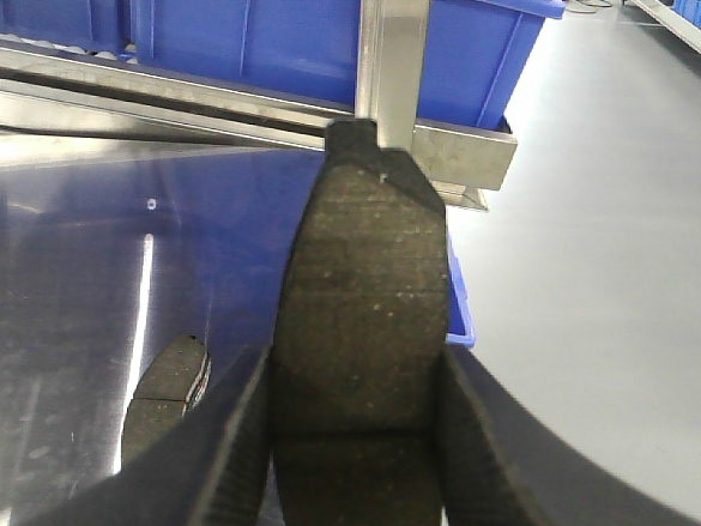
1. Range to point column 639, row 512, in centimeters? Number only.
6.4
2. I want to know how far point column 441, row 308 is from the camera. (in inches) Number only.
4.3
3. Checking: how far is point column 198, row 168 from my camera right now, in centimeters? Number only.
58.6
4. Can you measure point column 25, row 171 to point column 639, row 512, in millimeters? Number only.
610
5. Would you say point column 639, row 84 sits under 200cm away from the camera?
no
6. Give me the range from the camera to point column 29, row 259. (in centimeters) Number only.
46.4
